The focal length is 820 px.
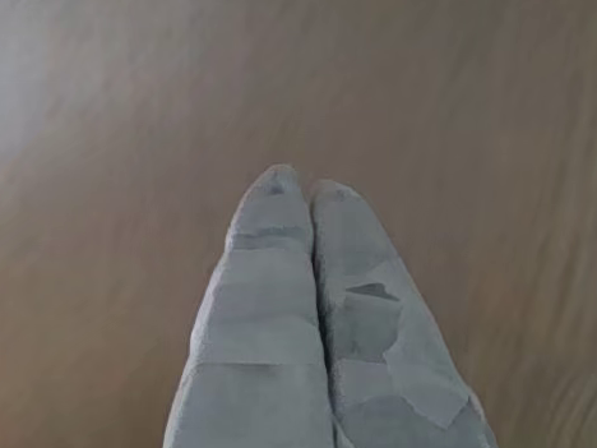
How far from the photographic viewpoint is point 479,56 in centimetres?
30.7

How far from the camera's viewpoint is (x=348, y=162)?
354 mm

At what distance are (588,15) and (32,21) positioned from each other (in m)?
0.275

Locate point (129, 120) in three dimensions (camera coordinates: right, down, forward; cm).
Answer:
(-8.6, -5.2, 41.2)

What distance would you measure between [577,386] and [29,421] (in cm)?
40.1

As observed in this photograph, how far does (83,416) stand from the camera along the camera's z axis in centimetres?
54.0

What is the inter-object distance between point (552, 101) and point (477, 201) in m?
0.050

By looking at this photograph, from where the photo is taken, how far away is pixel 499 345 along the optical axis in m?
0.350

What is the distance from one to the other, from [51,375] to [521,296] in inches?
13.24

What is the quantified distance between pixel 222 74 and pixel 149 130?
5.8cm

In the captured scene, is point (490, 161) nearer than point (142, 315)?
Yes

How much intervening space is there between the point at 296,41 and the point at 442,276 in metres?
0.116

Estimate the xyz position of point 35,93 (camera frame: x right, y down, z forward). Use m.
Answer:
(-0.145, -0.071, 0.441)

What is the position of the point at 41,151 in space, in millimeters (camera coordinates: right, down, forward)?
(-147, -41, 457)

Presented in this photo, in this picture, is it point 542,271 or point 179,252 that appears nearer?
point 542,271

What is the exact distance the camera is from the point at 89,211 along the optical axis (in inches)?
17.89

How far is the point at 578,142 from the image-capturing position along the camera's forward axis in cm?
30.1

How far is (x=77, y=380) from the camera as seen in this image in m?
0.527

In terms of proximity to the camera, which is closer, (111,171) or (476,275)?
(476,275)

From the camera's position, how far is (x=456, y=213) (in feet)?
1.105

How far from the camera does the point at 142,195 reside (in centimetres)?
42.7
